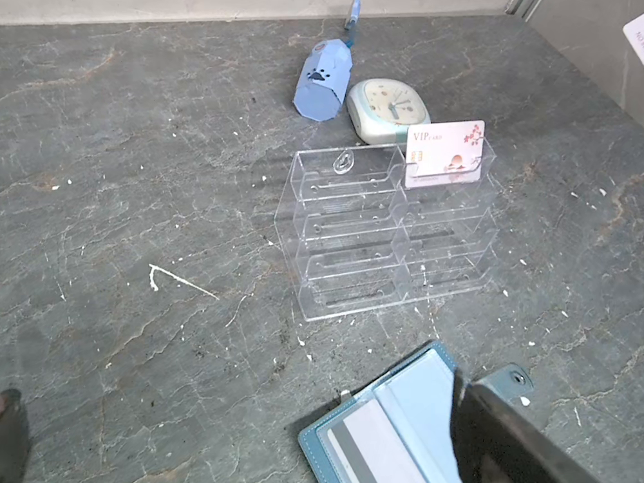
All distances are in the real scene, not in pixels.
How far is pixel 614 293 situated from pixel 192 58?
548mm

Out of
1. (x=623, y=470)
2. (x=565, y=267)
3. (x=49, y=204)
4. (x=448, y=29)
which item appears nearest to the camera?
(x=49, y=204)

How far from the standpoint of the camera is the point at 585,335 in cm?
49.1

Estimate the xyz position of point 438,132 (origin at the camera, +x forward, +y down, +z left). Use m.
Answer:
(0.423, -0.098, -0.105)

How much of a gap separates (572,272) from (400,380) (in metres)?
0.258

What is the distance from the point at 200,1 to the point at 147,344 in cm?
48.6

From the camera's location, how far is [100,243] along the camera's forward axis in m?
0.373

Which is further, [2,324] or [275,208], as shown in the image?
[275,208]

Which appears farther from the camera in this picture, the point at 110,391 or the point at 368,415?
the point at 368,415

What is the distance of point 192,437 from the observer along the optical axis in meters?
0.328

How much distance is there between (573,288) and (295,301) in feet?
0.994

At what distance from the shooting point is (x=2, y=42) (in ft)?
1.490

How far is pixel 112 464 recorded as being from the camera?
302 mm

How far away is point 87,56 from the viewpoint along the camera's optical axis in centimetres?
48.4

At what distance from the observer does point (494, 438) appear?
95mm

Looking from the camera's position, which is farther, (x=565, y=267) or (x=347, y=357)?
(x=565, y=267)

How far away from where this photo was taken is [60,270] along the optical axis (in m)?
0.351

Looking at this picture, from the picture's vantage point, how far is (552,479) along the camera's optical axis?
0.266 feet

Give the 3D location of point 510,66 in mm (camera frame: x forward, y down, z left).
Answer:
(742, -272, -301)

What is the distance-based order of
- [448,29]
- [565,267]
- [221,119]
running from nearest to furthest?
[221,119] → [565,267] → [448,29]

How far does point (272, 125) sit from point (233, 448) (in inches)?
12.89

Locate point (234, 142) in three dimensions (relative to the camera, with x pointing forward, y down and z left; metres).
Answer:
(0.484, -0.109, 0.103)

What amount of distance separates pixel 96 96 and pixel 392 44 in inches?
18.16
